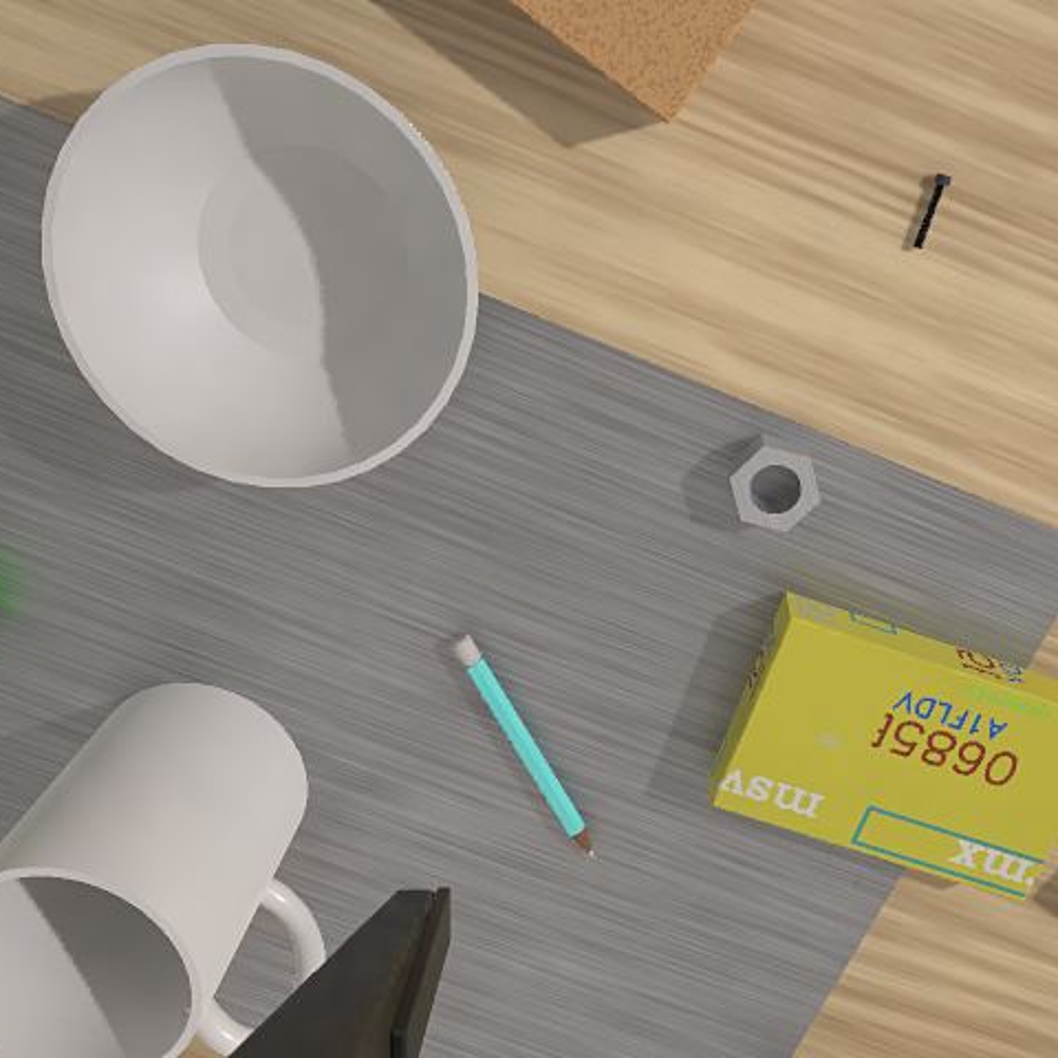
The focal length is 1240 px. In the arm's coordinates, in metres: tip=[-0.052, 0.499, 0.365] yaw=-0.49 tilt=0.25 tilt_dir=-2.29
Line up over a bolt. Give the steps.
Bolt: at (931, 208)
Spot straight below the gripper: (719, 303)
Offset right in the image ≈ 0.061 m
Offset up in the image ≈ 0.030 m
Image right, in the arm's axes = (cos(yaw), sin(yaw)) = (cos(-0.49), sin(-0.49)) = (0.882, -0.471)
Image up, in the arm's axes = (-sin(yaw), cos(yaw)) = (0.471, 0.882)
Move = offset right × image right + offset up × image up = 0.061 × (0.882, -0.471) + 0.030 × (0.471, 0.882) = (0.068, -0.002) m
Target = tip + move = (-0.052, 0.499) + (0.068, -0.002) = (0.016, 0.497) m
Distance to move = √(0.068² + (-0.002)²) = 0.068 m
Lined up before the move (within 0.02 m)? 0.068 ≥ 0.02, so no
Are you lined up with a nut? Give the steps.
Nut: at (774, 508)
Spot straight below the gripper: (719, 303)
Offset right in the image ≈ 0.020 m
Offset up in the image ≈ -0.063 m
Image right, in the arm's axes = (cos(yaw), sin(yaw)) = (cos(-0.49), sin(-0.49)) = (0.882, -0.471)
Image up, in the arm's axes = (-sin(yaw), cos(yaw)) = (0.471, 0.882)
Move = offset right × image right + offset up × image up = 0.020 × (0.882, -0.471) + (-0.063) × (0.471, 0.882) = (-0.012, -0.065) m
Target = tip + move = (-0.052, 0.499) + (-0.012, -0.065) = (-0.064, 0.434) m
Distance to move = √((-0.012)² + (-0.065)²) = 0.066 m
Lined up (within 0.02 m)? 0.066 ≥ 0.02, so no
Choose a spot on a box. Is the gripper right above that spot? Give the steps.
Box: at (909, 748)
Spot straight below the gripper: (719, 303)
Offset right in the image ≈ 0.069 m
Offset up in the image ≈ -0.142 m
Image right, in the arm's axes = (cos(yaw), sin(yaw)) = (cos(-0.49), sin(-0.49)) = (0.882, -0.471)
Image up, in the arm's axes = (-sin(yaw), cos(yaw)) = (0.471, 0.882)
Move = offset right × image right + offset up × image up = 0.069 × (0.882, -0.471) + (-0.142) × (0.471, 0.882) = (-0.006, -0.158) m
Target = tip + move = (-0.052, 0.499) + (-0.006, -0.158) = (-0.058, 0.341) m
Distance to move = √((-0.006)² + (-0.158)²) = 0.158 m
Lined up (within 0.02 m)? 0.158 ≥ 0.02, so no
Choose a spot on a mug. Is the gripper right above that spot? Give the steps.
Mug: at (155, 838)
Spot straight below the gripper: (719, 303)
Offset right in the image ≈ -0.161 m
Offset up in the image ≈ -0.147 m
Image right, in the arm's axes = (cos(yaw), sin(yaw)) = (cos(-0.49), sin(-0.49)) = (0.882, -0.471)
Image up, in the arm's axes = (-sin(yaw), cos(yaw)) = (0.471, 0.882)
Move = offset right × image right + offset up × image up = -0.161 × (0.882, -0.471) + (-0.147) × (0.471, 0.882) = (-0.211, -0.054) m
Target = tip + move = (-0.052, 0.499) + (-0.211, -0.054) = (-0.263, 0.445) m
Distance to move = √((-0.211)² + (-0.054)²) = 0.218 m
Lined up (within 0.02 m)? 0.218 ≥ 0.02, so no
